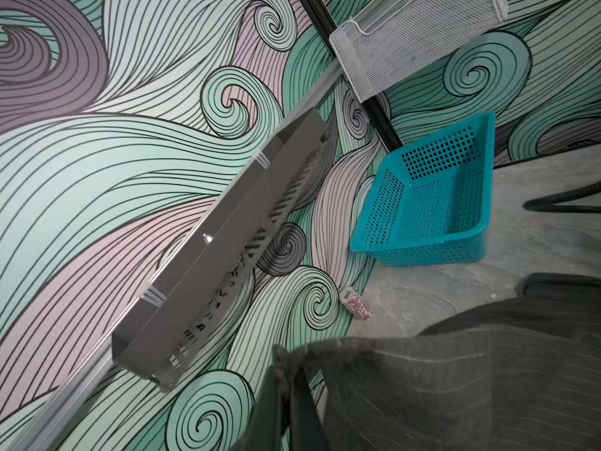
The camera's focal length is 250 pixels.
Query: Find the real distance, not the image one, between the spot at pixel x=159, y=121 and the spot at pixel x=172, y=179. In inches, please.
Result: Somewhere around 3.6 inches.
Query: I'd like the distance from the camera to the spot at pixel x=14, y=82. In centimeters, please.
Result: I'd say 29.8 centimeters.
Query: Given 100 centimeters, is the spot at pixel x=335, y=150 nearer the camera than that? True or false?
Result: true
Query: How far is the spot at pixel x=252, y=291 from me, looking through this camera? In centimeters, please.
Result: About 47.8 centimeters.
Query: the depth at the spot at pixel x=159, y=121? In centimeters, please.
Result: It's about 40.3 centimeters away.
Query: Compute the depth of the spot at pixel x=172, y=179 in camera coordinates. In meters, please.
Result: Around 0.408 meters.
